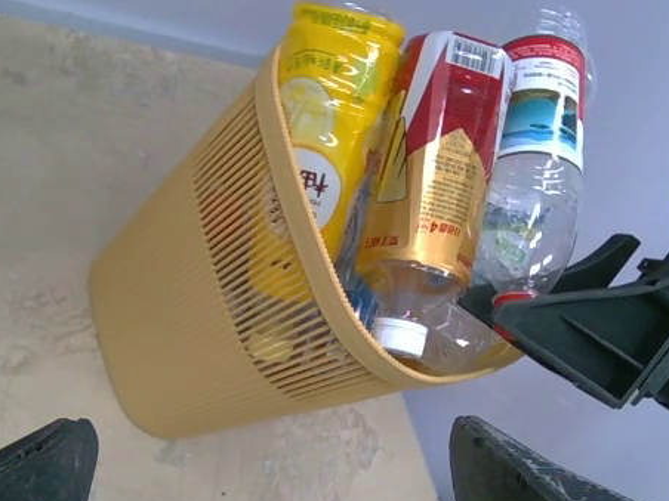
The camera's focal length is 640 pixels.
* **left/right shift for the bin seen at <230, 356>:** left: 4.1 centimetres
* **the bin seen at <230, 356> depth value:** 43.4 centimetres
